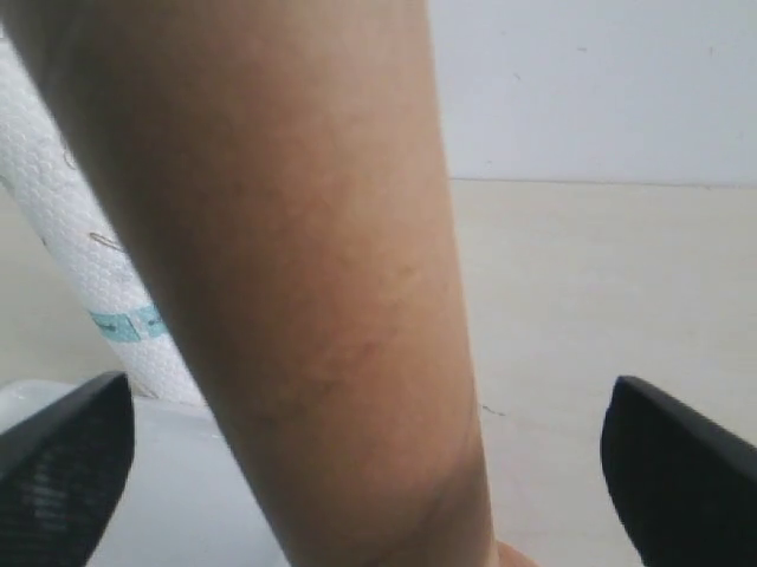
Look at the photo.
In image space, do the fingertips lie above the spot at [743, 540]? Yes.
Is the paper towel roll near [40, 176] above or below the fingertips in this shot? The paper towel roll near [40, 176] appears above the fingertips in the shot.
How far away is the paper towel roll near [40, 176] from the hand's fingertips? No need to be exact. The gap is 23 cm.
